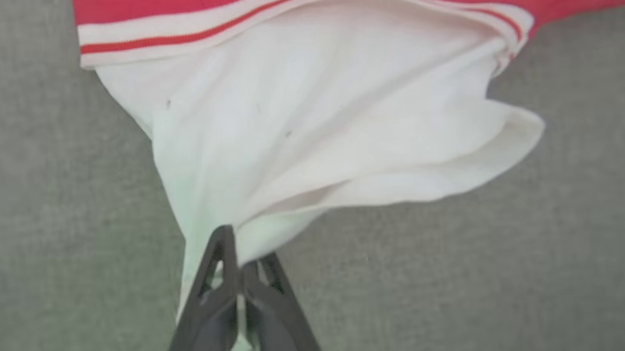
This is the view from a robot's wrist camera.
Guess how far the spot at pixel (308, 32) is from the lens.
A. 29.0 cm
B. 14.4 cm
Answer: B
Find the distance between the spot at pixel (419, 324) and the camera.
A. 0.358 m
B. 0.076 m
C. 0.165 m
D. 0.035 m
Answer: C
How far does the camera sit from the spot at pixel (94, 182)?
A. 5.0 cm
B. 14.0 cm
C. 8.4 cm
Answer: B
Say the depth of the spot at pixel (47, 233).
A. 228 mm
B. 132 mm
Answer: B
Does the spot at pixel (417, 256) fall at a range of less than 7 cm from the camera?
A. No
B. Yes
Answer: A
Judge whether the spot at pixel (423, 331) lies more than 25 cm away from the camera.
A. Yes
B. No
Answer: B
